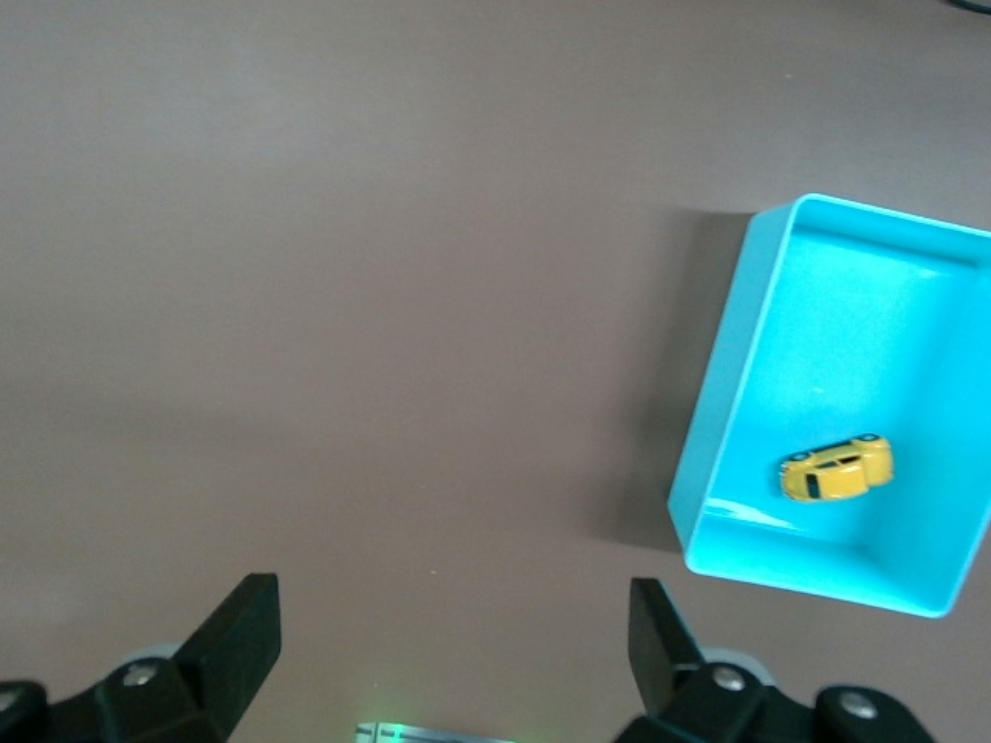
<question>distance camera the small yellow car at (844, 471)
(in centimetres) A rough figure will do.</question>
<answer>Roughly 56 centimetres.</answer>
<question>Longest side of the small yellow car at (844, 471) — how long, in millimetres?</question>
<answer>Roughly 105 millimetres.</answer>
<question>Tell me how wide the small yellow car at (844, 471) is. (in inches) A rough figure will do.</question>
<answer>Roughly 2 inches.</answer>
